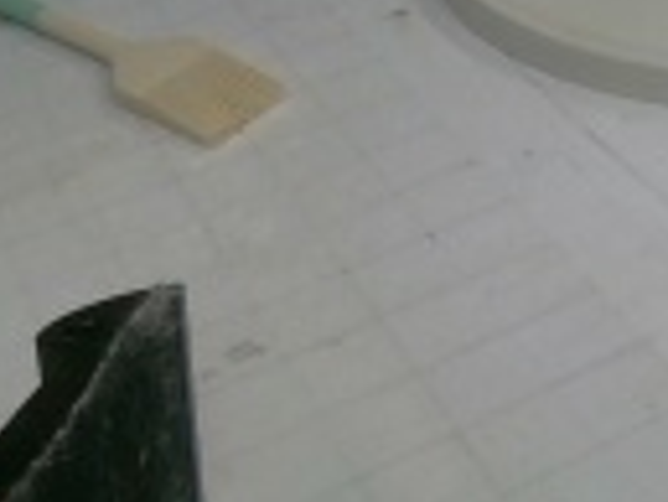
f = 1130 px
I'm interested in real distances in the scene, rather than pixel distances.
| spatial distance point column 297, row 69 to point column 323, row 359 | 12.0 cm |
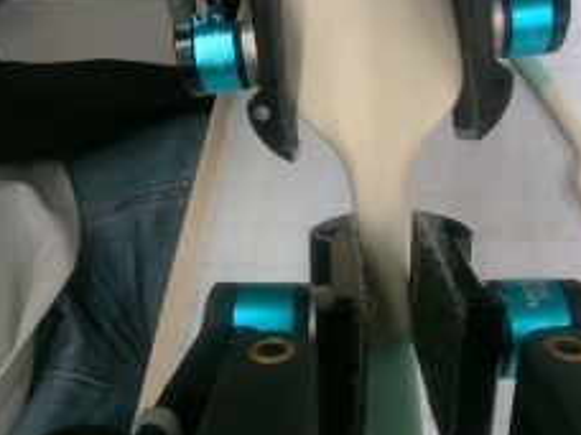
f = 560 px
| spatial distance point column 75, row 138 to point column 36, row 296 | 10.0 cm |
